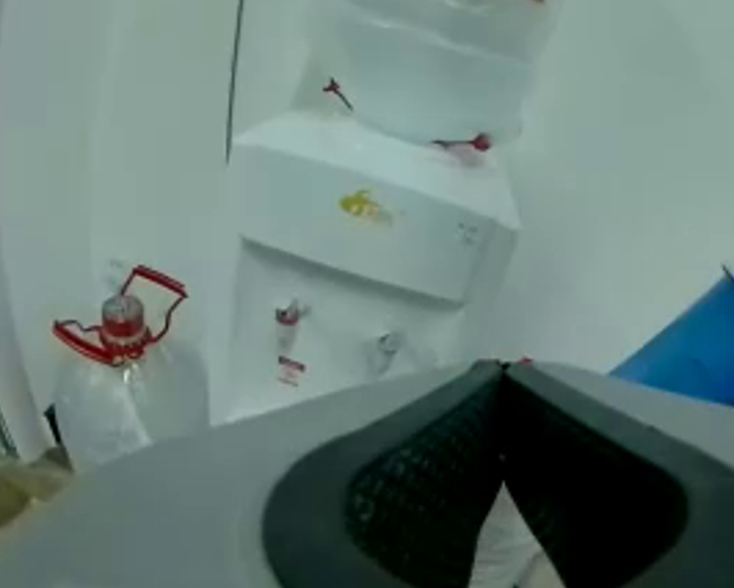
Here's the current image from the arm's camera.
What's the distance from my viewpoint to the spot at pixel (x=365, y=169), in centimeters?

The spot at pixel (x=365, y=169) sits about 38.2 cm away.

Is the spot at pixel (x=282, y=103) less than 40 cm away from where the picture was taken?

No.

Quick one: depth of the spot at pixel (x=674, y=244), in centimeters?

61.1 cm.

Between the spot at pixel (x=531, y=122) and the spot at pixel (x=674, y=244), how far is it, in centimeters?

About 35.7 cm apart.

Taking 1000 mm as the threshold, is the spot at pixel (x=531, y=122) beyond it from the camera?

No.

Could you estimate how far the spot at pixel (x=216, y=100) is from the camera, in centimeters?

Around 62.6 cm.

